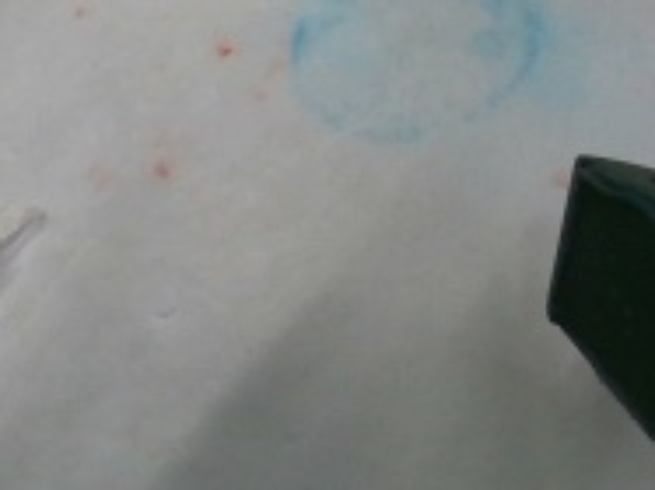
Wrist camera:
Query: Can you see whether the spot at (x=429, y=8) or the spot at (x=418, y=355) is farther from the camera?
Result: the spot at (x=429, y=8)
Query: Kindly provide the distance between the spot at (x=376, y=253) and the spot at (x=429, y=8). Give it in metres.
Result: around 0.052 m
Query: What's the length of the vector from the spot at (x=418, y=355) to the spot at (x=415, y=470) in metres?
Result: around 0.017 m
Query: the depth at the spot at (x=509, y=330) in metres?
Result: around 0.117 m
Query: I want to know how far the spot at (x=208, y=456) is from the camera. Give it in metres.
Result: around 0.117 m
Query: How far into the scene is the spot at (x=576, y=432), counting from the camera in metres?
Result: around 0.109 m
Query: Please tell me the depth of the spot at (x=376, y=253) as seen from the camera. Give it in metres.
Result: around 0.127 m
